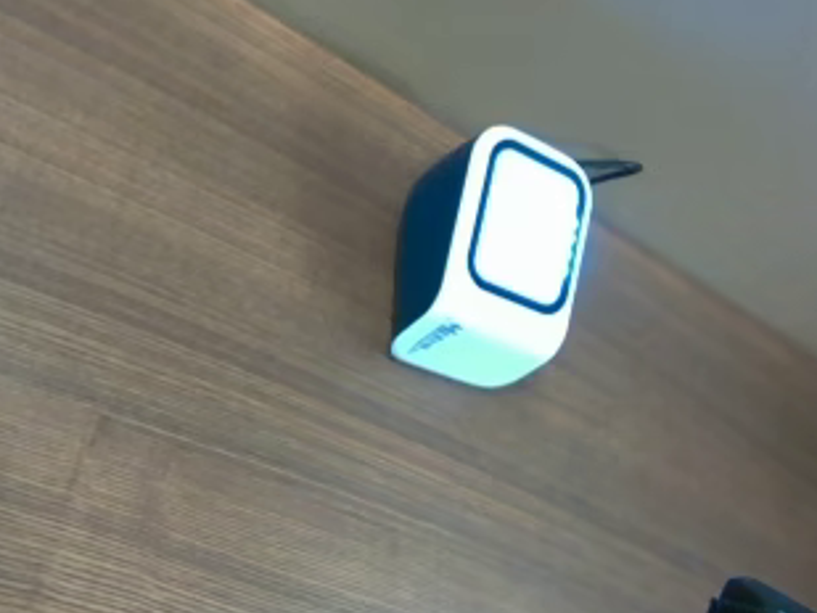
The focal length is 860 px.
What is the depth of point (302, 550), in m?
0.414
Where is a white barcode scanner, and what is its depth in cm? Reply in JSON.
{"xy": [501, 202], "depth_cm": 45.5}
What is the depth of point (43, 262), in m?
0.398
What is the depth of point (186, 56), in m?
0.485
